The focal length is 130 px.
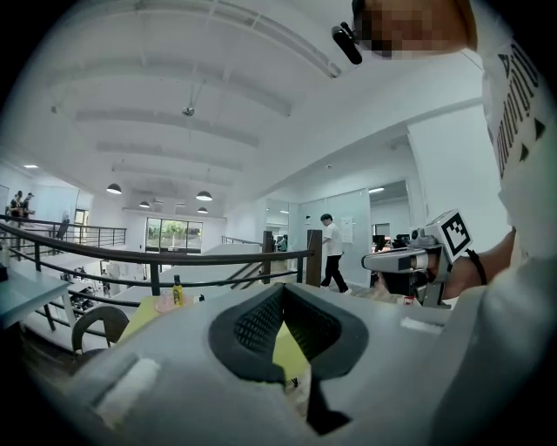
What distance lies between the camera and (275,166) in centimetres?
251.1

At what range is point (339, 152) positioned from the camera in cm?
139.5

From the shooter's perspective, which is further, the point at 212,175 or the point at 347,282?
the point at 212,175

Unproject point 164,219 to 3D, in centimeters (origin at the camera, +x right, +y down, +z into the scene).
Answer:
(-581.6, -6.0, 534.8)

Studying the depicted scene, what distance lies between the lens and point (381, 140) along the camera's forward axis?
3.518 ft

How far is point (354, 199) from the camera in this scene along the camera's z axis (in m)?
3.158

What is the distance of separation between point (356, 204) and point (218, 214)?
6520 millimetres

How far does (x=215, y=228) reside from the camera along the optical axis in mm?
6558

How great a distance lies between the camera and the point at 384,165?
2445mm

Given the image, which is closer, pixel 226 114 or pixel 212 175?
pixel 226 114

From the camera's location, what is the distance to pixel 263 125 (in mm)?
2883

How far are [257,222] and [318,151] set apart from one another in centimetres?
273.8

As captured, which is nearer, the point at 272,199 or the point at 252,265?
the point at 252,265

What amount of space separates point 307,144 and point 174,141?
3854mm

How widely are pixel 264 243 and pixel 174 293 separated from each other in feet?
7.354

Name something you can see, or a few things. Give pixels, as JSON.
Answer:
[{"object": "cloth", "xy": [298, 400]}]

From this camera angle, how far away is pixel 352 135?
1.190 meters

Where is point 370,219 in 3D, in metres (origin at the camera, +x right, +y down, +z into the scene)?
(2.146, -0.008, 2.798)
